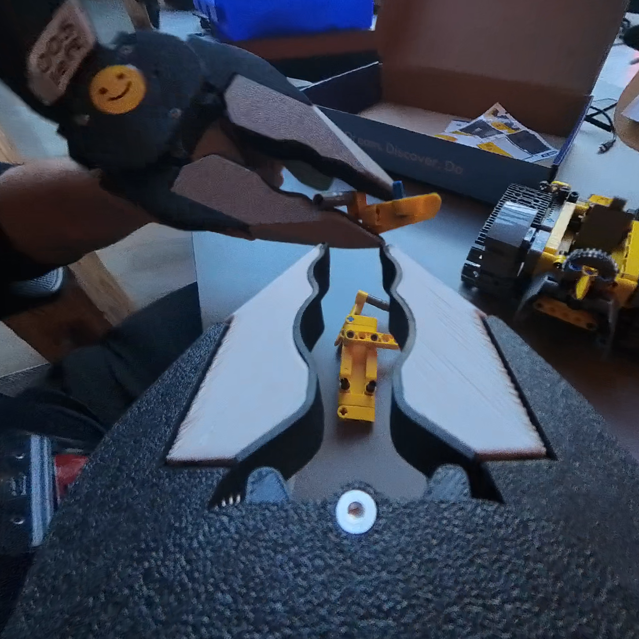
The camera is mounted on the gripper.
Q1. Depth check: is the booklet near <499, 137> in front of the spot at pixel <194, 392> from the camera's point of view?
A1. No.

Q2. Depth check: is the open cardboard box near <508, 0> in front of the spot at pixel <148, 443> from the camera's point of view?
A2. No.

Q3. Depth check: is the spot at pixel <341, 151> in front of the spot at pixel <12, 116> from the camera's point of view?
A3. Yes.

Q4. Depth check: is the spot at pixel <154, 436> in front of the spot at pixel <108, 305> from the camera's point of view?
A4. Yes.

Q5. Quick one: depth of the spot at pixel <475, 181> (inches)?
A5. 13.5 inches.

